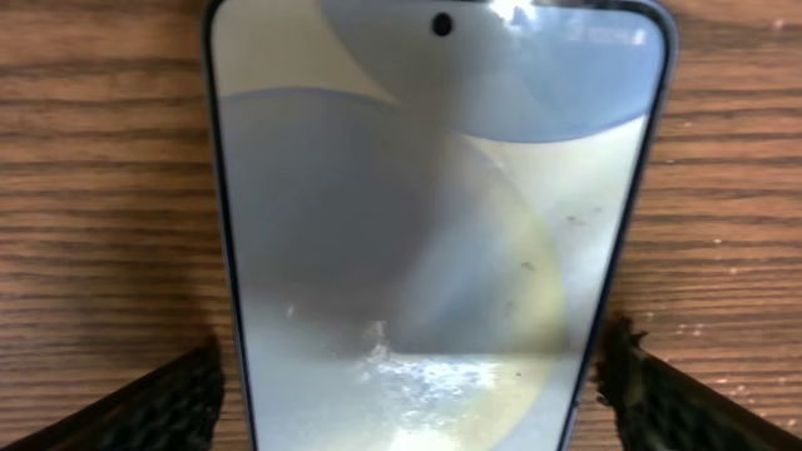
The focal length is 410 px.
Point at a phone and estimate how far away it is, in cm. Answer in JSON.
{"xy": [435, 124], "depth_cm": 7.1}
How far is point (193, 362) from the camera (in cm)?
8.8
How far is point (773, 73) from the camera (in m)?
0.076
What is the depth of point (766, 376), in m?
0.104
